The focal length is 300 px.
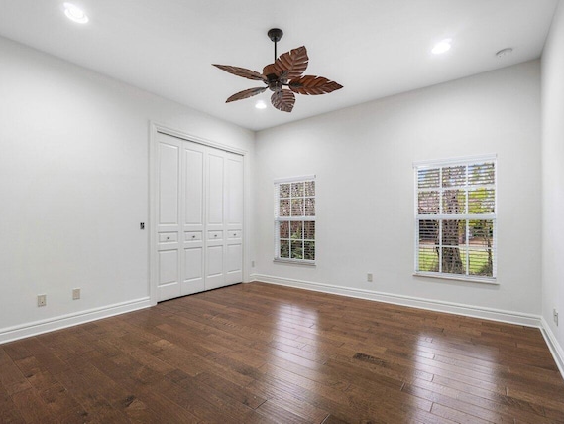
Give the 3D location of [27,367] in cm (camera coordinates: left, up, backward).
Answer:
(200, -122, -228)

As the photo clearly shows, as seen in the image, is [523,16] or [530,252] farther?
[530,252]

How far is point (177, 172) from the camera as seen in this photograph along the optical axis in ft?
14.5

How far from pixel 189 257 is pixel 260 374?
273 centimetres

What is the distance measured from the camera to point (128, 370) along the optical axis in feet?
7.36

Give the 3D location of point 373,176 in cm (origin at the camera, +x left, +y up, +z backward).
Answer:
(-132, 52, -438)

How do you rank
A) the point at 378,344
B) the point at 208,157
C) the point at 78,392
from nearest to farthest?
1. the point at 78,392
2. the point at 378,344
3. the point at 208,157

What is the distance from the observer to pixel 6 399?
6.14 ft

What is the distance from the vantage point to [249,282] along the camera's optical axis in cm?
552

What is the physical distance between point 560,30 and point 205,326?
13.5 feet

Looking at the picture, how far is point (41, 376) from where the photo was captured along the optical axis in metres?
2.15

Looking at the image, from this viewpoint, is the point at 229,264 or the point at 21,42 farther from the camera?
the point at 229,264

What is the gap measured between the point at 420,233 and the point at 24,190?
4564mm

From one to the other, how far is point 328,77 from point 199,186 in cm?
250

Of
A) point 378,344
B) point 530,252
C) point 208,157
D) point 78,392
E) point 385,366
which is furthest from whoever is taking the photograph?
point 208,157

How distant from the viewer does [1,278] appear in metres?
2.75

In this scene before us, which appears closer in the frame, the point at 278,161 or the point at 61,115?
the point at 61,115

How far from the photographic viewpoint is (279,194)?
18.0 feet

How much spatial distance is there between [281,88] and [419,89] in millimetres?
2332

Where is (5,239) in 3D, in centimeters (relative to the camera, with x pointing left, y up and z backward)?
(265, -27, -278)

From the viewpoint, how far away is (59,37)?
111 inches

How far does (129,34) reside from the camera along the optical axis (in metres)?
2.79

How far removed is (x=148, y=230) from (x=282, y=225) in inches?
91.2
